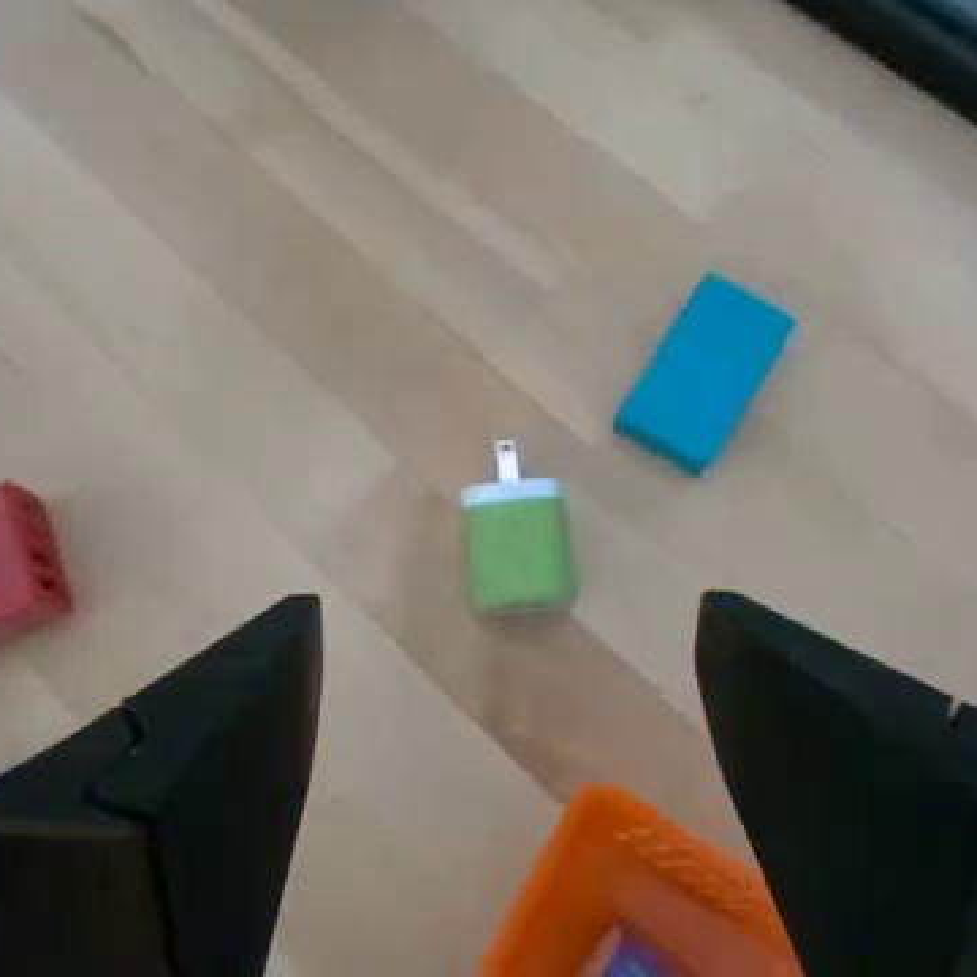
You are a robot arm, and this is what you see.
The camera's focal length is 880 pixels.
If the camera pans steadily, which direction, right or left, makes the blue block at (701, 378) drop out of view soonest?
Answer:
left
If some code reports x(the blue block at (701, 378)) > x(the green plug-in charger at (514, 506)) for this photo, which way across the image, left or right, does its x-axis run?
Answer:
right
